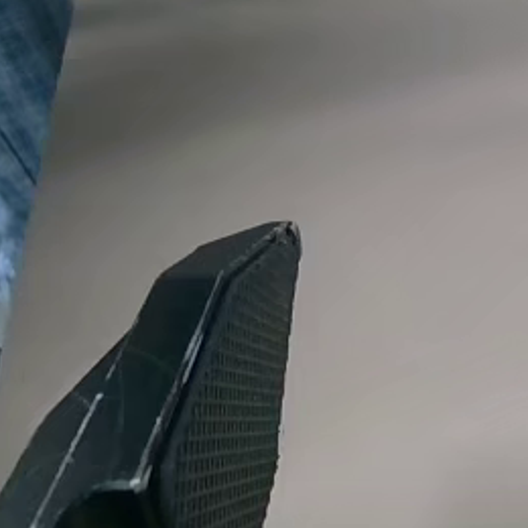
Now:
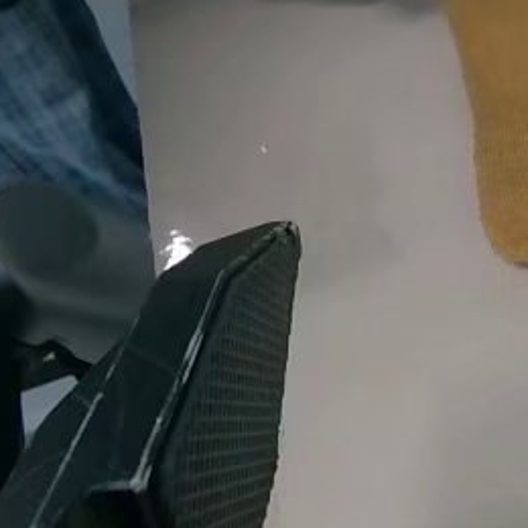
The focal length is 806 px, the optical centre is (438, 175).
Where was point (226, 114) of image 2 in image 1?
[107, 281]
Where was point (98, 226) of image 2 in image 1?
hidden
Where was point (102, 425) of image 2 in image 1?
on the gripper
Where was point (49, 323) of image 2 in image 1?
out of view
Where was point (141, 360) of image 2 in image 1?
on the gripper
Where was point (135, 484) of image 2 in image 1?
on the gripper
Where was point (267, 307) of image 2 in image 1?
on the gripper
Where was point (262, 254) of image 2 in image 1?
on the gripper
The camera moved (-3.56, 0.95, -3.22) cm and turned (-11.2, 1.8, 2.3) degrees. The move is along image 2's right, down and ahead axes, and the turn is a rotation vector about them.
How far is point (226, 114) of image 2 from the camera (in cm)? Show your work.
In image 1: (107, 281)
Lens distortion: small
Corrected for the turn = (107, 281) rotated by (11.2, -1.8, -2.3) degrees = (81, 137)
Shift in x = 81 - 226 = -145 px
Pixels from centre = 81 - 438 = -357 px
Depth = (focal length × move right - pixels from centre × move ahead) / shift = (806 × (-3.56) - (-357) × (-3.22)) / (-145) = (-2869.36 - 1149.54) / (-145) = -4018.9 / (-145) = 27.7 cm
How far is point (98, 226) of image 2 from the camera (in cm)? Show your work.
In image 1: hidden, so can't triangulate
Depth ≈ 46.3 cm
